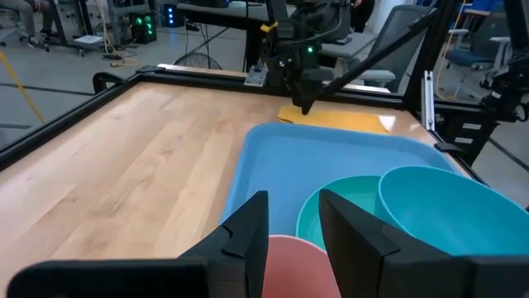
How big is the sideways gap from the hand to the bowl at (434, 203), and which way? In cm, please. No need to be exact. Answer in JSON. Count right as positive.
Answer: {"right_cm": 19}
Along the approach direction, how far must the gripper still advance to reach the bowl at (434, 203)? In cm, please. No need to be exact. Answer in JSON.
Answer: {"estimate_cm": 19}
